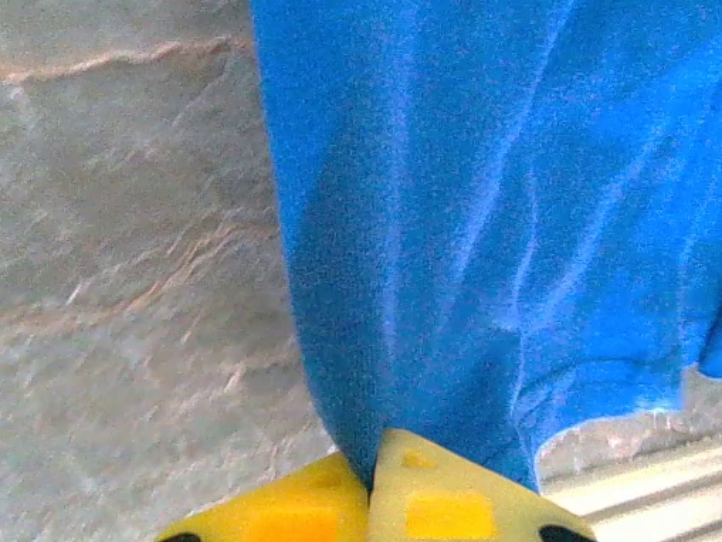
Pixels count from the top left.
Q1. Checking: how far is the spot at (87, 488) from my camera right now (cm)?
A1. ~11.2 cm

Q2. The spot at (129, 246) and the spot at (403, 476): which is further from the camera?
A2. the spot at (129, 246)

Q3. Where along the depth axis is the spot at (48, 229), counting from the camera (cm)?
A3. ~9.0 cm

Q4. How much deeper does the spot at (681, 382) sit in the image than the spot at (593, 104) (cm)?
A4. ~6.9 cm

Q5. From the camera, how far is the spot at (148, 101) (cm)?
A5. ~8.8 cm

